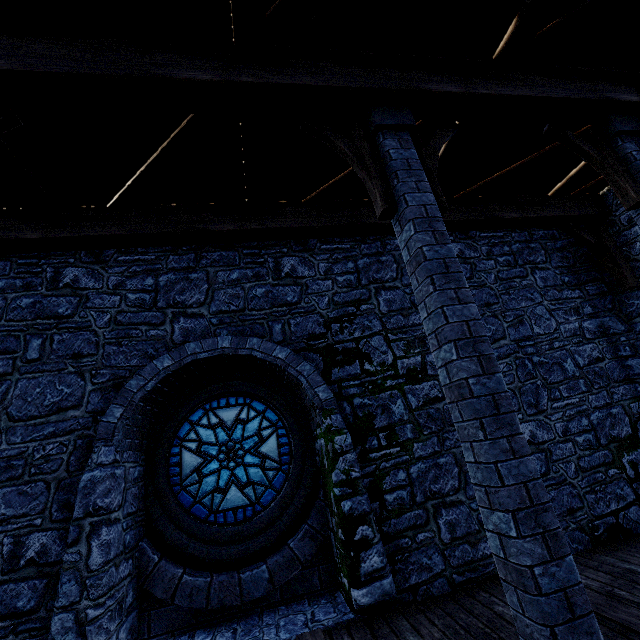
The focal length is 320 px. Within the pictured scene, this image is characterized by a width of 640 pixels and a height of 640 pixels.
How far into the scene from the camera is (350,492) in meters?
4.32

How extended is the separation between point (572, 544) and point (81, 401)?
7.41 m

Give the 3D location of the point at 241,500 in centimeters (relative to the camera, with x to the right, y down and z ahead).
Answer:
(-130, 299, 529)

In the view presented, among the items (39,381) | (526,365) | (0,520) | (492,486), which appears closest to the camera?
(492,486)

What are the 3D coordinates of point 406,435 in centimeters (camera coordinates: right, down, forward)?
(135, 180, 499)

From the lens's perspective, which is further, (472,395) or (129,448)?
(129,448)

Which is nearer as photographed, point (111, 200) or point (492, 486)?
point (492, 486)

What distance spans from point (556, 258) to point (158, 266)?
317 inches

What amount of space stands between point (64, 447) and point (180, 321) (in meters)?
2.22

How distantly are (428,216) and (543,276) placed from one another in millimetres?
5145

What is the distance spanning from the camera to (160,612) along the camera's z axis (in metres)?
4.43

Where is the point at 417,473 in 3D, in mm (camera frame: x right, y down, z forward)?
(1460, 2299, 4793)

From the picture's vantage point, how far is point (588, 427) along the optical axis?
551 centimetres

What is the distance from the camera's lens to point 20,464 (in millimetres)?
4102

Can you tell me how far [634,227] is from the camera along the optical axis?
6227 mm

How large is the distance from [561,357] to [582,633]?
5134 millimetres

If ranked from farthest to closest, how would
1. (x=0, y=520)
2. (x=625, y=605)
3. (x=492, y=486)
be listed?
(x=0, y=520), (x=625, y=605), (x=492, y=486)

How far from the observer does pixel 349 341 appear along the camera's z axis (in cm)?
546

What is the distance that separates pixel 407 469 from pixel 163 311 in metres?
4.53

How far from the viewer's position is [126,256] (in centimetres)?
545

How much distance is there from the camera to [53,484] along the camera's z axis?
4.07 m

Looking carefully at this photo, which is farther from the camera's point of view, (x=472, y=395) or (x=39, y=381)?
(x=39, y=381)

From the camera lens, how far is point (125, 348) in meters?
4.86
